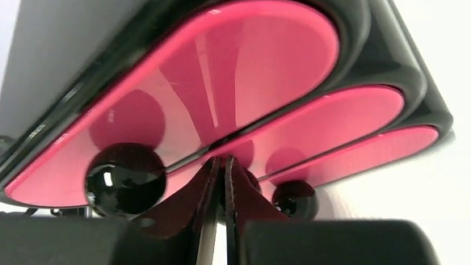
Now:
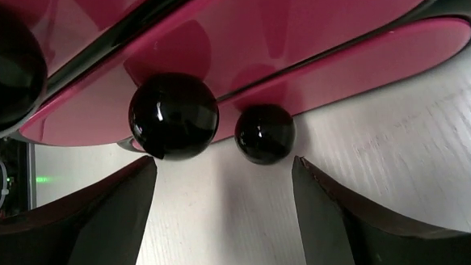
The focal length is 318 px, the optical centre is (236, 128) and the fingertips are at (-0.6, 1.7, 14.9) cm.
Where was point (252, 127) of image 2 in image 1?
[286, 198]
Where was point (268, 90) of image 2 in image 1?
[296, 171]
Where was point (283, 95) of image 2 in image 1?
[307, 174]
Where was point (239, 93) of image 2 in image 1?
[274, 174]
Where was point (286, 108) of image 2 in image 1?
[309, 182]
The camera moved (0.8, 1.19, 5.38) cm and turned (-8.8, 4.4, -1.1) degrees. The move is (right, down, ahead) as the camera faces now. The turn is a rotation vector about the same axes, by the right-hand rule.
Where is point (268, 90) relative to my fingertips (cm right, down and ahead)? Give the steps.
In image 1: (296, 171)
Lens distortion: small
Corrected for the turn = (296, 171) rotated by (8.8, -4.4, 1.1) degrees = (270, 123)
Shift in y = 123 - 90 = 33 px
Pixels from centre = 123 - 128 = -5 px
Depth = (focal length * move down - pixels from centre * move ahead) / shift = (318 * 1.19 - (-5) * 5.38) / 33 = (378.42 - (-26.9)) / 33 = 405.32 / 33 = 12.3 cm
Right of the camera = (x - centre x) * depth / focal length = (268 - 236) * 12.3 / 318 = 1.2 cm
Down from the camera = (y - centre y) * depth / focal length = (90 - 128) * 12.3 / 318 = -1.5 cm
From the fingertips = (right, down, depth) - fingertips = (1.2, -1.5, 12.3) - (-0.6, 1.7, 14.9) = (1.8, -3.2, -2.6) cm
If I closed now, would that point be between the fingertips? no
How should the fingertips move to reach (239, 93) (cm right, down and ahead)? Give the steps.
In image 1: (274, 174)
Lens distortion: small
Corrected for the turn = (274, 174) rotated by (8.8, -4.4, 1.1) degrees = (249, 125)
Shift in y = 125 - 93 = 32 px
Pixels from centre = 125 - 128 = -3 px
Depth = (focal length * move down - pixels from centre * move ahead) / shift = (318 * 1.19 - (-3) * 5.38) / 32 = (378.42 - (-16.14)) / 32 = 394.56 / 32 = 12.3 cm
Right of the camera = (x - centre x) * depth / focal length = (239 - 236) * 12.3 / 318 = 0.1 cm
Down from the camera = (y - centre y) * depth / focal length = (93 - 128) * 12.3 / 318 = -1.4 cm
From the fingertips = (right, down, depth) - fingertips = (0.1, -1.4, 12.3) - (-0.6, 1.7, 14.9) = (0.7, -3.1, -2.6) cm
If I closed now, would that point be between the fingertips? no
